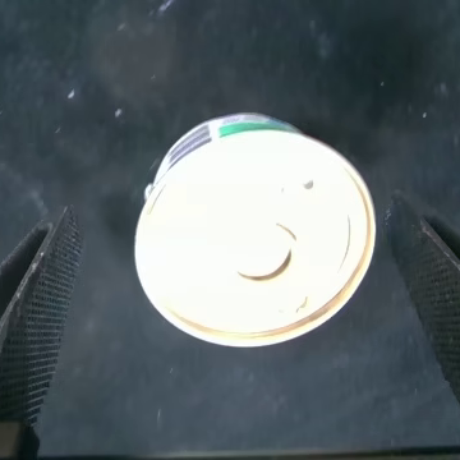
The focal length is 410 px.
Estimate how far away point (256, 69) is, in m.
0.12
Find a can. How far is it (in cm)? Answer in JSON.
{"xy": [256, 225], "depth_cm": 11.1}
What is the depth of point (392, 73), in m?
0.13
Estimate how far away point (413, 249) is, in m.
0.10
